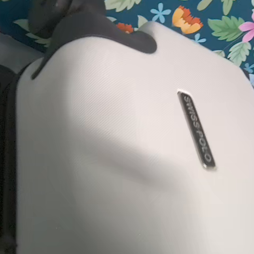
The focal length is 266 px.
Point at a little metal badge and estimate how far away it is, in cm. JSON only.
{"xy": [196, 129], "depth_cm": 19.8}
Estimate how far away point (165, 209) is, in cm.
14.2
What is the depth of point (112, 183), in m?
0.140
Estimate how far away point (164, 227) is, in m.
0.137
